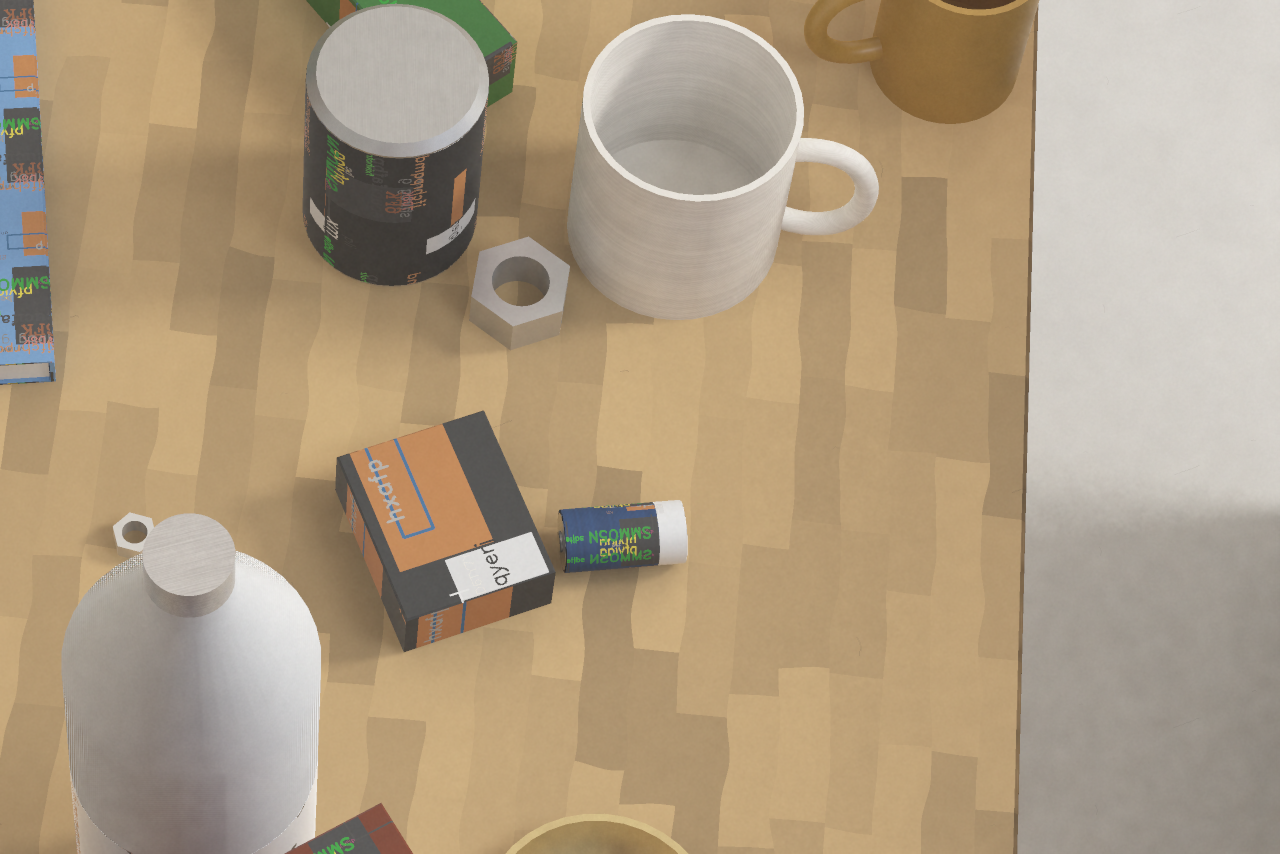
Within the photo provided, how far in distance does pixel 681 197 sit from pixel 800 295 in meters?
0.113

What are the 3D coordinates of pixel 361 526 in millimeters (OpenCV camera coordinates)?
(-112, 40, 1694)

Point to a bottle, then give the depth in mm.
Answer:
(192, 702), 1389 mm

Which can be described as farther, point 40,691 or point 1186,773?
point 1186,773

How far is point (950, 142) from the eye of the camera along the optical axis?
1.832m

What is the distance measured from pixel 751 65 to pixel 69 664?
0.470m

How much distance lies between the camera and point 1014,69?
1824 mm

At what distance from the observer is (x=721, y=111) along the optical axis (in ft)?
5.869

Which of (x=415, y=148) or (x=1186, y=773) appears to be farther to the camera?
(x=1186, y=773)

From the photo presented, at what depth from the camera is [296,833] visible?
1500mm

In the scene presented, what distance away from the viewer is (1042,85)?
265.1 centimetres

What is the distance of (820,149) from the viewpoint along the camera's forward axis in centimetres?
172.5

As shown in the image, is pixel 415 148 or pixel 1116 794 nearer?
pixel 415 148

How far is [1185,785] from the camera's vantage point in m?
2.425

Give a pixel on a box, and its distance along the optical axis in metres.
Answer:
(444, 530), 1.687 metres

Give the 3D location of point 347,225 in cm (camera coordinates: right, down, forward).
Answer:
(-12.1, -8.3, 173.4)

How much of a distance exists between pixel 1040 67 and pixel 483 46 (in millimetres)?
929

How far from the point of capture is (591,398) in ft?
5.761

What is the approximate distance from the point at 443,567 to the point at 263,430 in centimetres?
11.0
